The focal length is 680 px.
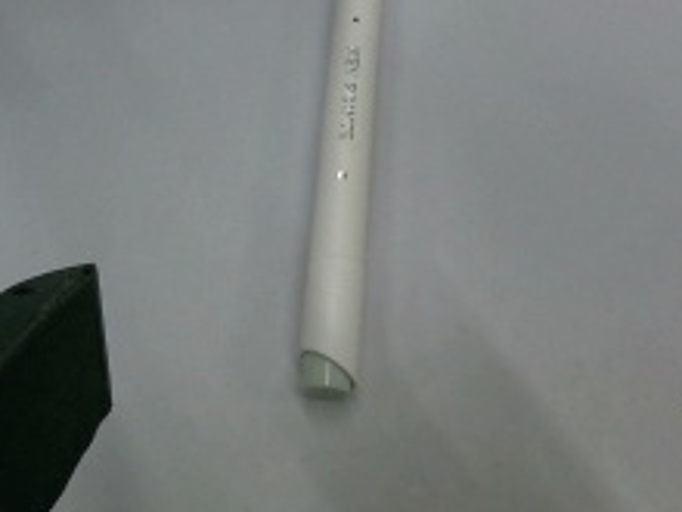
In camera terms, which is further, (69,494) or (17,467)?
(69,494)

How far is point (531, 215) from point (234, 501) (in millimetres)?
93

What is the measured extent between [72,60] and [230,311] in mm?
88

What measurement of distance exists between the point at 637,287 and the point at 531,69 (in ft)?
0.216

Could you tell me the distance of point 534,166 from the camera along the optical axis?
0.549 ft

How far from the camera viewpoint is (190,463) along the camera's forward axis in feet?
0.444

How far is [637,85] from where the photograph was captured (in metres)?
0.179

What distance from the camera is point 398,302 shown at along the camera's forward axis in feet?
0.495

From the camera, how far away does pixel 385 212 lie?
0.161 meters

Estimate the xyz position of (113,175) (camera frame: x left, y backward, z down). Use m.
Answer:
(0.056, -0.166, -0.020)

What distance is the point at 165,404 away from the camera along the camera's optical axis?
0.140 meters

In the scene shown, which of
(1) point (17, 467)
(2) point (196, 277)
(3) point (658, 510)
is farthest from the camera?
(2) point (196, 277)

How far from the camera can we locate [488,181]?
0.542ft

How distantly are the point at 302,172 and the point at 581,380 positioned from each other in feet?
0.262

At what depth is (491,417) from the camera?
0.139 meters

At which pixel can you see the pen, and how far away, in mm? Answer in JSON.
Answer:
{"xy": [345, 141], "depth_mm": 160}

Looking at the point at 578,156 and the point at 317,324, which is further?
the point at 578,156

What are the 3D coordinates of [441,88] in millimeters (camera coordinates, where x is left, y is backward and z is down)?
(-27, -178, -44)
